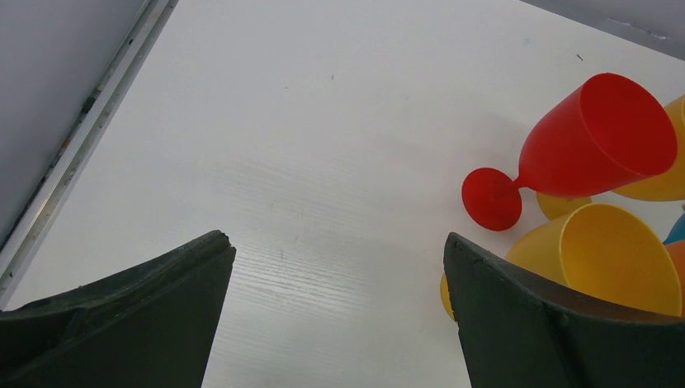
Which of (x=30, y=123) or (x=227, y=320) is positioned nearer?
(x=227, y=320)

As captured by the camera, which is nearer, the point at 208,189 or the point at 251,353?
the point at 251,353

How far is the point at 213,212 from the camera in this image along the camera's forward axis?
34.1 centimetres

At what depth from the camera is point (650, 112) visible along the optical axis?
0.872ft

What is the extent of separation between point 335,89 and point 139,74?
0.208m

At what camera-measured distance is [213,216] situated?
340 mm

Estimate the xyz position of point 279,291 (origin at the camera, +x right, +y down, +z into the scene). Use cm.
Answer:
(-5.8, 9.0, 32.8)

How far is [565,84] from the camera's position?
484 mm

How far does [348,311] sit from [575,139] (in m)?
0.233

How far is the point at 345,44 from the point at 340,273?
276mm

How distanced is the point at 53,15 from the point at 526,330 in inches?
17.57

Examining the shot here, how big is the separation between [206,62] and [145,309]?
1.205 feet

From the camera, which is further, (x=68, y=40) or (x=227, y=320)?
(x=68, y=40)

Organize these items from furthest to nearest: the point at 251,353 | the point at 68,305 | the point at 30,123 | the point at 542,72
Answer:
1. the point at 542,72
2. the point at 30,123
3. the point at 251,353
4. the point at 68,305

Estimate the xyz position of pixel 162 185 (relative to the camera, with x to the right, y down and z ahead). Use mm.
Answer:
(-172, -8, 341)

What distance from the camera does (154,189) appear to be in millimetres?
339

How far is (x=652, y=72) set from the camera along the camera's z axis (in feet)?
1.725

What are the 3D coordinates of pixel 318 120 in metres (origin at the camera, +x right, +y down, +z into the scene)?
(-0.027, -0.081, 0.396)

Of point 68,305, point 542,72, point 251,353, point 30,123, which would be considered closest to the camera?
point 68,305

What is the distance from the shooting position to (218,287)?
0.440 feet

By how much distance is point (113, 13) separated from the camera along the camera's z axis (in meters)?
0.405

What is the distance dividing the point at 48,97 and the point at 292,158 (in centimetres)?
24.5

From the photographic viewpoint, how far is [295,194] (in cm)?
36.2
